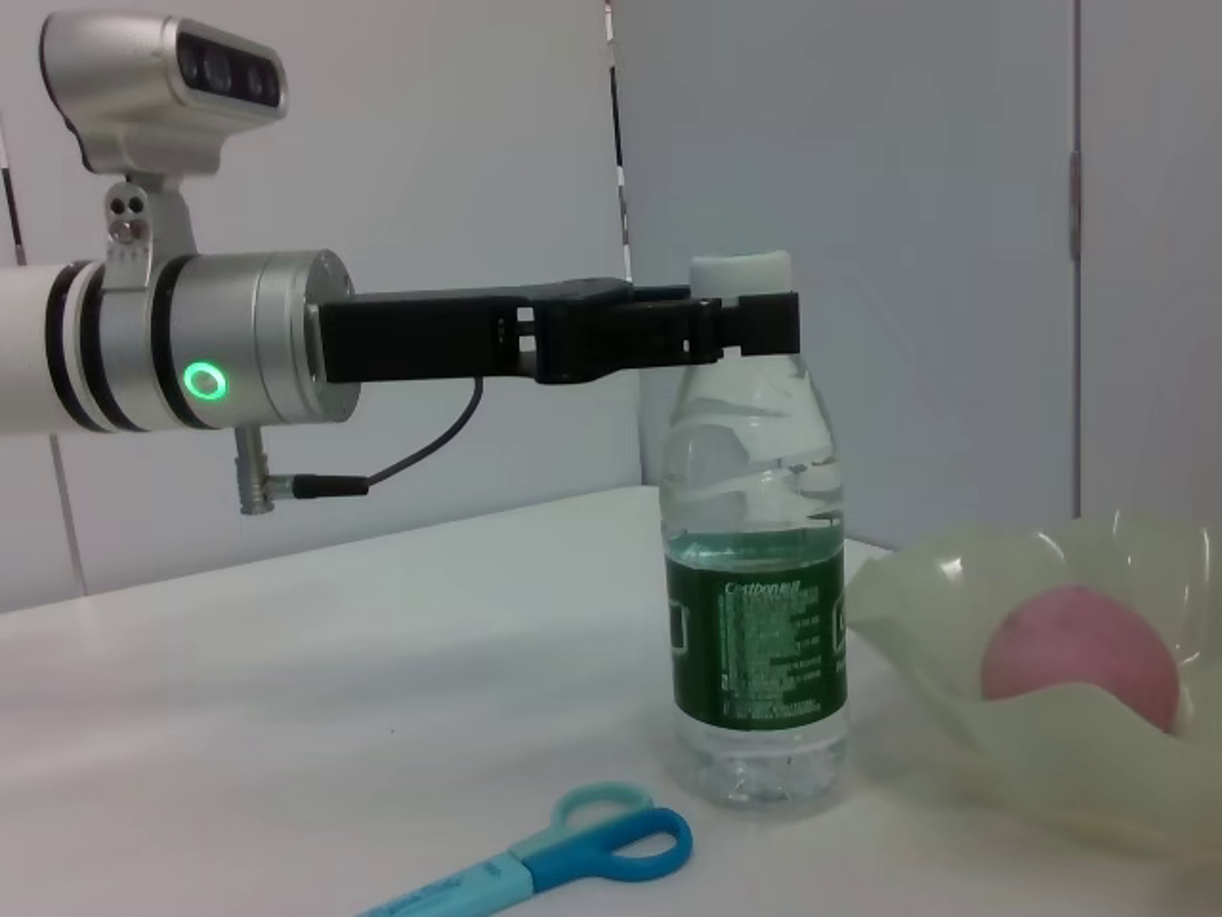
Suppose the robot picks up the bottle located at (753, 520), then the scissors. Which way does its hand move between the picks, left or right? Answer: left
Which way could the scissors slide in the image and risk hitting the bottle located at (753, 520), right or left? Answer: right
